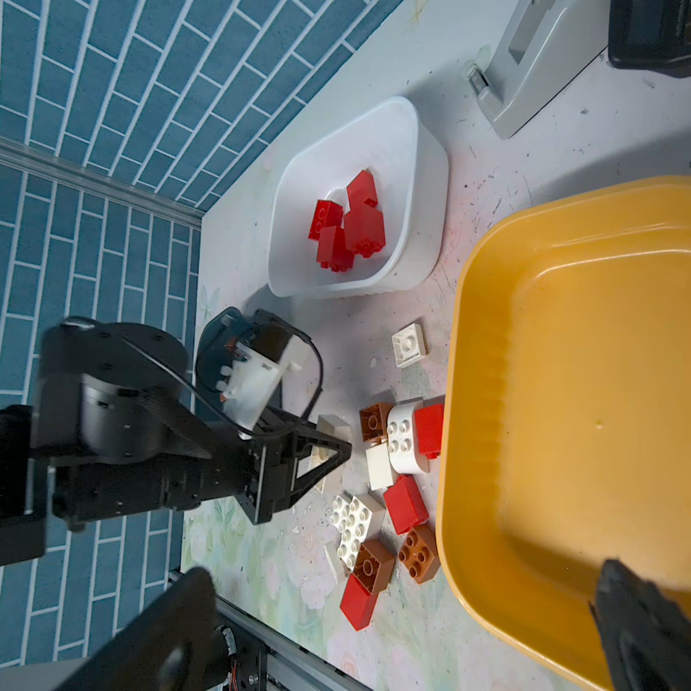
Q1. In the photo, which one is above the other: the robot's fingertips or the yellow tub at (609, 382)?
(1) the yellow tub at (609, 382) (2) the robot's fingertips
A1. (1) the yellow tub at (609, 382)

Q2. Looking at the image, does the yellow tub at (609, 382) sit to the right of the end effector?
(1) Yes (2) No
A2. (1) Yes

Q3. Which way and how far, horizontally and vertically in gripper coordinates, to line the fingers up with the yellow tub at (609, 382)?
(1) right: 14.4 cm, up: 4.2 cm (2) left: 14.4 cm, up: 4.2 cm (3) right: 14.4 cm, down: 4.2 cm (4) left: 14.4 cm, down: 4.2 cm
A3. (3) right: 14.4 cm, down: 4.2 cm

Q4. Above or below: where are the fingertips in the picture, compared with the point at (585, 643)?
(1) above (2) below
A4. (1) above

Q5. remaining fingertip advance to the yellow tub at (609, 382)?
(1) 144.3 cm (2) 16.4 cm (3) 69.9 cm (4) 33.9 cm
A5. (2) 16.4 cm

